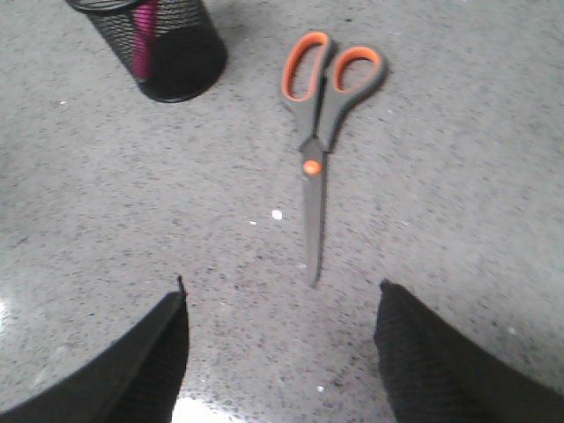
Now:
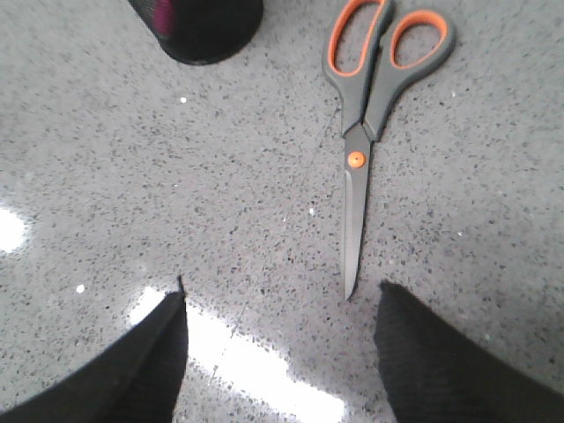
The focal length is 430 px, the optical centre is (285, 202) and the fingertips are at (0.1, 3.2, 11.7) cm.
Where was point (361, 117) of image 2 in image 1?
[313, 133]
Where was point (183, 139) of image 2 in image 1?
[161, 163]
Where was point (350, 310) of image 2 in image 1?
[315, 296]
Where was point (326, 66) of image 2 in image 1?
[282, 96]
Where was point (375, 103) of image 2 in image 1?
[325, 121]
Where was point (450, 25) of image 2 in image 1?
[382, 57]
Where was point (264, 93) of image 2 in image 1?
[231, 121]
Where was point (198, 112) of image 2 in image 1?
[174, 140]
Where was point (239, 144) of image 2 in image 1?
[210, 163]
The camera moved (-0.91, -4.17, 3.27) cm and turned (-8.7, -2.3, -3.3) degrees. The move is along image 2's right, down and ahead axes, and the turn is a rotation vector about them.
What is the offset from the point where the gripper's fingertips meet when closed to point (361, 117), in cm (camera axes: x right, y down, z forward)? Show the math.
Same point in image 1: (313, 133)
Lens distortion: small
Corrected for the turn = (313, 133) rotated by (8.7, 2.3, 3.3) degrees = (338, 66)
Disparity in y = 66 − 117 = -51 px
Pixels from centre = 66 − 202 = -136 px
Depth = (focal length × move down − pixels from centre × move ahead) ÷ disparity = (430 × (-4.17) − (-136) × 3.27) ÷ (-51) = (-1793.1 − (-444.72)) ÷ (-51) = -1348.38 ÷ (-51) = 26.4 cm
Right of the camera = (x − centre x) × depth ÷ focal length = (361 − 285) × 26.4 ÷ 430 = 4.7 cm
Down from the camera = (y − centre y) × depth ÷ focal length = (117 − 202) × 26.4 ÷ 430 = -5.2 cm
From the fingertips = (right, down, depth) − fingertips = (4.7, -5.2, 26.4) − (0.1, 3.2, 11.7) = (4.6, -8.4, 14.7) cm
Between the fingers? no
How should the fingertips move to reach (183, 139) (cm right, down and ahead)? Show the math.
Same point in image 1: (161, 163)
Lens distortion: small
Corrected for the turn = (161, 163) rotated by (8.7, 2.3, 3.3) degrees = (181, 90)
Disparity in y = 90 − 139 = -49 px
Pixels from centre = 90 − 202 = -112 px
Depth = (focal length × move down − pixels from centre × move ahead) ÷ disparity = (430 × (-4.17) − (-112) × 3.27) ÷ (-49) = (-1793.1 − (-366.24)) ÷ (-49) = -1426.86 ÷ (-49) = 29.1 cm
Right of the camera = (x − centre x) × depth ÷ focal length = (183 − 285) × 29.1 ÷ 430 = -6.9 cm
Down from the camera = (y − centre y) × depth ÷ focal length = (139 − 202) × 29.1 ÷ 430 = -4.3 cm
From the fingertips = (right, down, depth) − fingertips = (-6.9, -4.3, 29.1) − (0.1, 3.2, 11.7) = (-7.0, -7.5, 17.4) cm
Between the fingers? no
